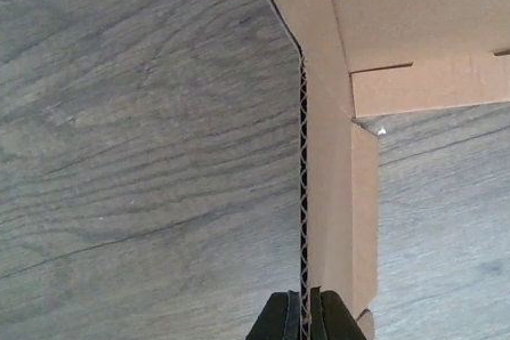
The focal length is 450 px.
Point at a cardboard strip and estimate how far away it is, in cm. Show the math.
Position in the image: (443, 82)
Endpoints: (456, 59), (462, 105)
Size in pixels = sqrt((462 - 456)^2 + (105 - 59)^2) = 46 px
Physical size ≈ 2.9 cm
Distance from the camera = focal length * physical size / size in pixels = 450 * 2.9 / 46 = 28.4 cm
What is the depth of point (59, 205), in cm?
31.0
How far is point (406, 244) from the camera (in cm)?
30.7
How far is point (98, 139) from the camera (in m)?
0.307
